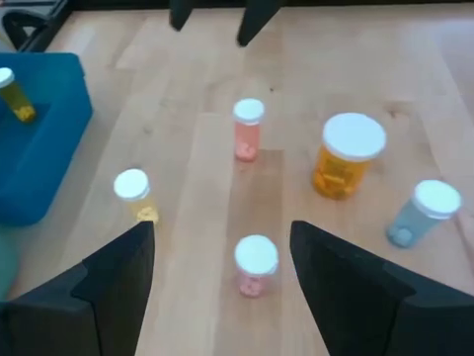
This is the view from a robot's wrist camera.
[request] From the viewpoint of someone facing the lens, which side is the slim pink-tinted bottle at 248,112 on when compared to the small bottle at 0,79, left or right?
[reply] Left
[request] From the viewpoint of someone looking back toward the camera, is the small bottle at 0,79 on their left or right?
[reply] Right
